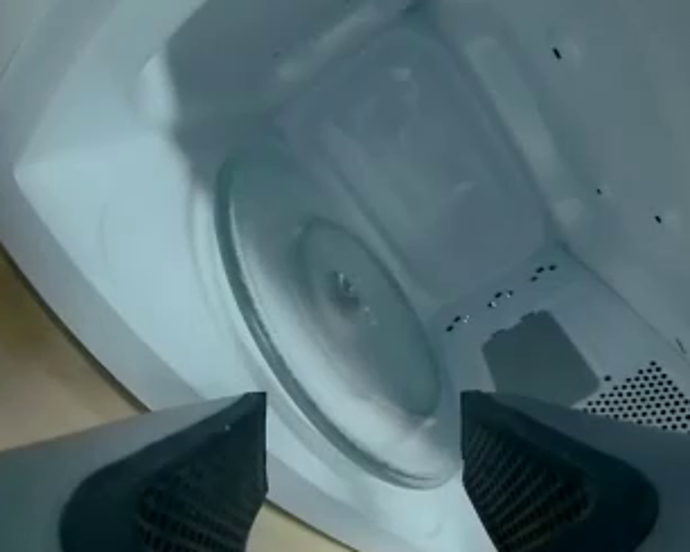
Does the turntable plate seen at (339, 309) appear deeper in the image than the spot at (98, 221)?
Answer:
yes
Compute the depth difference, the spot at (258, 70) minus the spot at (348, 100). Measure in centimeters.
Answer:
-7.4
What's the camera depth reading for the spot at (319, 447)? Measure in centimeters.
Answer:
14.4
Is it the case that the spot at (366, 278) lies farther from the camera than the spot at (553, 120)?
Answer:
yes
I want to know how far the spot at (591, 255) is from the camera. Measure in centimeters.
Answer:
25.7
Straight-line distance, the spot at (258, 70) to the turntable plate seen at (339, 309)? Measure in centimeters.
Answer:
17.5
